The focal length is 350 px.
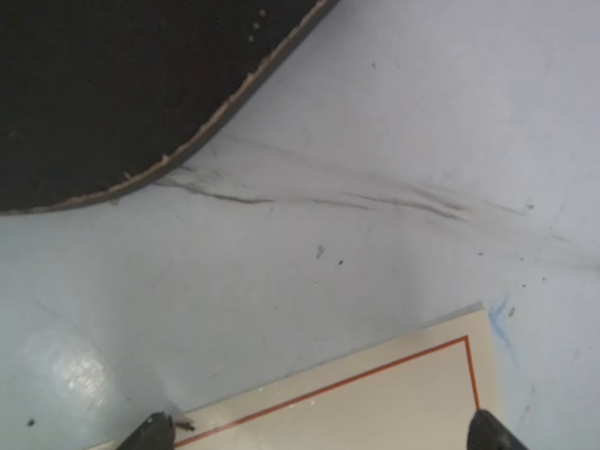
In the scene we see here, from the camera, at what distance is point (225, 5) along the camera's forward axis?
3.16 inches

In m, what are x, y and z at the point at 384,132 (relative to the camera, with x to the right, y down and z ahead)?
(0.025, -0.026, 0.104)

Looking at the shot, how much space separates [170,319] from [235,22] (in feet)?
0.233

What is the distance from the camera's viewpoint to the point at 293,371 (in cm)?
10.3

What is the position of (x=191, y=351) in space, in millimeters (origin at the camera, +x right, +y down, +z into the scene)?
(-29, 32, 96)

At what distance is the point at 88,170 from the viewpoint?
0.260 ft

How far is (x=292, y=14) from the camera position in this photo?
86 mm

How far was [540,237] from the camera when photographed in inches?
4.72

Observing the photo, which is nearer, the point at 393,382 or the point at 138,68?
the point at 138,68

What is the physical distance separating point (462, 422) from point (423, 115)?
0.096m

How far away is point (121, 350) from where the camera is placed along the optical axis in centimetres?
9.2

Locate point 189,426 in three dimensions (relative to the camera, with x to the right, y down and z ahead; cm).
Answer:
(-3.0, 5.2, 9.8)

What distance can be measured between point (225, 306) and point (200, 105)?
1.94 inches

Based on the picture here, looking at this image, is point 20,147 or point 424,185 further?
point 424,185

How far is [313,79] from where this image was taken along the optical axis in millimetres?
98

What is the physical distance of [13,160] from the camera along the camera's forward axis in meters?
0.075

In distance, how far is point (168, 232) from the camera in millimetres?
92

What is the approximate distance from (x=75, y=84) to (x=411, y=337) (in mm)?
109

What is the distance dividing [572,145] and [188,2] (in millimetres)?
127

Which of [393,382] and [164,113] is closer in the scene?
[164,113]

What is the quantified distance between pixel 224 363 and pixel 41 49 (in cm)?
8.1
